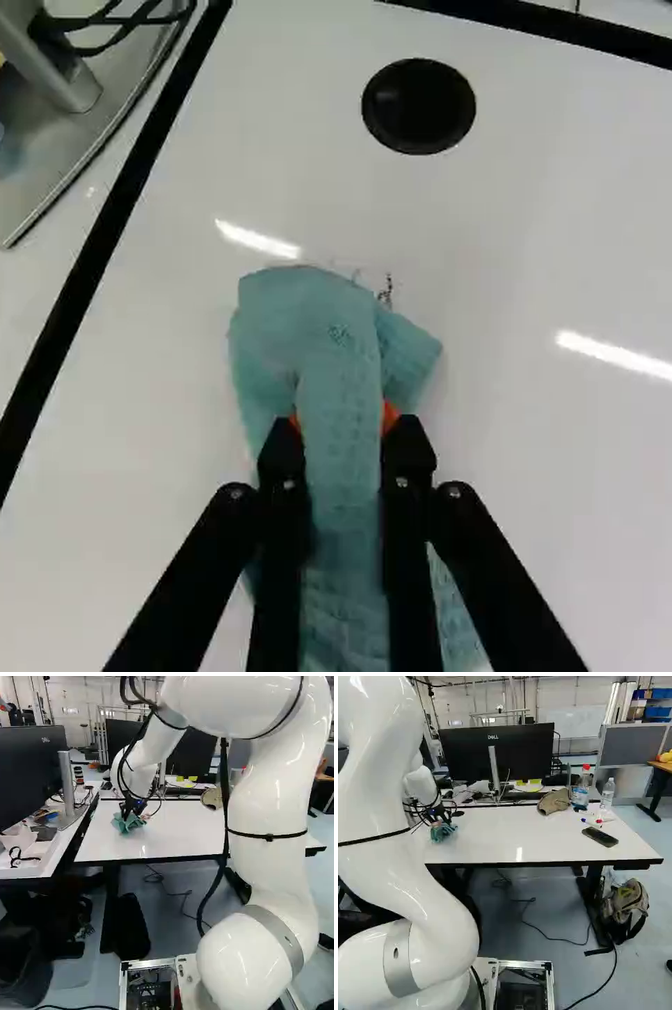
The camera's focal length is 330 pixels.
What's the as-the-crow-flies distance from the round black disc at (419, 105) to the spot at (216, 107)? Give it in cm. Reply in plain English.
The distance of the round black disc at (419, 105) from the spot at (216, 107) is about 16.3 cm.

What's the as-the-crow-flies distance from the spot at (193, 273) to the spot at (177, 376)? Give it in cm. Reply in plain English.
The distance of the spot at (193, 273) from the spot at (177, 376) is about 7.5 cm.

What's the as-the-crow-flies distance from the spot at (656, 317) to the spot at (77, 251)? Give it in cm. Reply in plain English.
The distance of the spot at (656, 317) from the spot at (77, 251) is about 47.2 cm.

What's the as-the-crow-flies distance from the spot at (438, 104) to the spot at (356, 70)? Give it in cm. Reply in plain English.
The distance of the spot at (438, 104) from the spot at (356, 70) is about 7.4 cm.

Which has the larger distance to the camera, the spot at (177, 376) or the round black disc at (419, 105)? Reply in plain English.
In this photo, of the spot at (177, 376) and the round black disc at (419, 105), the more distant one is the round black disc at (419, 105).

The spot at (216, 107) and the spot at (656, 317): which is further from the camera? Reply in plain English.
Between the spot at (216, 107) and the spot at (656, 317), the more distant from the lens is the spot at (216, 107).

